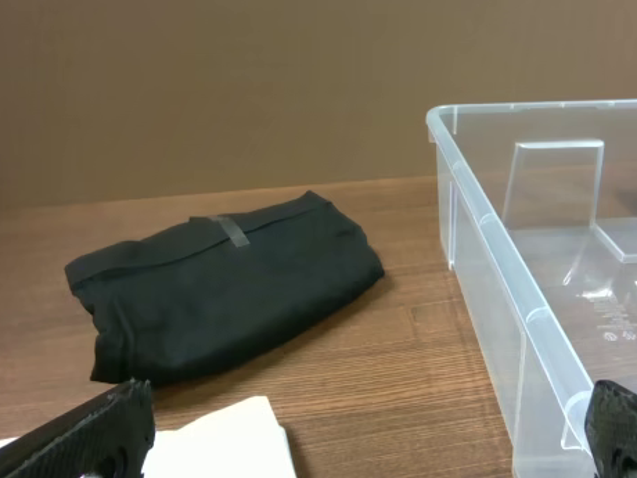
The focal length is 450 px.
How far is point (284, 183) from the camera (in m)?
0.616
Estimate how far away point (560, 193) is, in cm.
48.3
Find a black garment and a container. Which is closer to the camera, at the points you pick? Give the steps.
Black garment: pixel (195, 298), depth: about 34.3 cm
Container: pixel (596, 191), depth: about 48.5 cm
Depths: 34.3 < 48.5
Closer: black garment
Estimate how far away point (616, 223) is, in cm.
49.4
